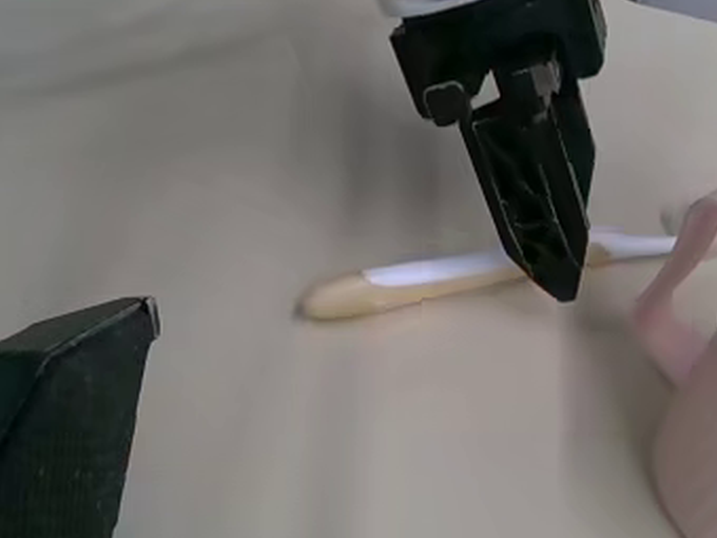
> what depth is pixel (532, 180) at
9.9 inches
> Checking: how far is pixel (98, 511) from my camera right now?
3.3 inches
> How far does pixel (76, 283) lie from the point of view of this shot?
11.6 inches
